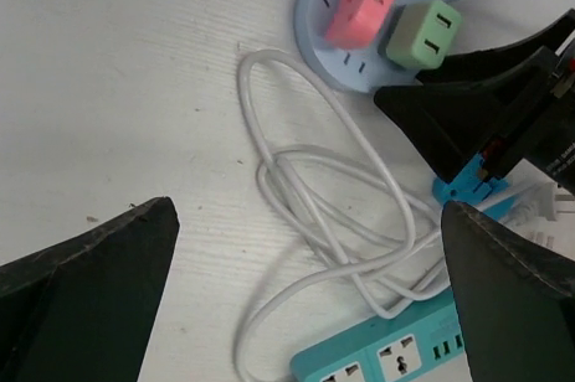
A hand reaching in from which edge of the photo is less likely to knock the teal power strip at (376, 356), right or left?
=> left
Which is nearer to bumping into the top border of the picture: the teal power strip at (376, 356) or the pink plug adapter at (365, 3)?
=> the pink plug adapter
